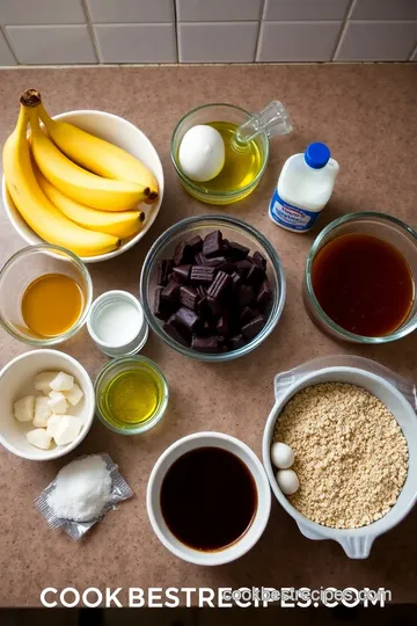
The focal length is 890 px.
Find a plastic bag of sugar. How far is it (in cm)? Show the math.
Location: (82, 494)
Edge pixels: (46, 519), (117, 470)
Apparent span = sqrt((117 - 46)^2 + (519 - 470)^2) = 86 px
Real span ≈ 8.9 cm
Depth = focal length * real span / apparent span = 890 * 8.9 / 86 = 92.1 cm
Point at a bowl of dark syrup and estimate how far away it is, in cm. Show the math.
Location: (209, 499)
Edge pixels: (205, 432), (211, 565)
Apparent span = sqrt((211 - 205)^2 + (565 - 432)^2) = 133 px
Real span ≈ 13.6 cm
Depth = focal length * real span / apparent span = 890 * 13.6 / 133 = 91.0 cm
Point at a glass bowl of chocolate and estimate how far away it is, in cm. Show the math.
Location: (212, 288)
Edge pixels: (176, 224), (249, 351)
Apparent span = sqrt((249 - 176)^2 + (351 - 224)^2) = 146 px
Real span ≈ 15.4 cm
Depth = focal length * real span / apparent span = 890 * 15.4 / 146 = 93.9 cm
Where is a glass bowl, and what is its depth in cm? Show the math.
Location: (231, 234)
Edge pixels: (145, 259), (285, 293)
Apparent span = sqrt((285 - 145)^2 + (293 - 259)^2) = 144 px
Real span ≈ 15.7 cm
Depth = focal length * real span / apparent span = 890 * 15.7 / 144 = 97.0 cm
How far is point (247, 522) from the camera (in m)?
0.913
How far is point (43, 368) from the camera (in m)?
0.940
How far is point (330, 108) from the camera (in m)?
1.029
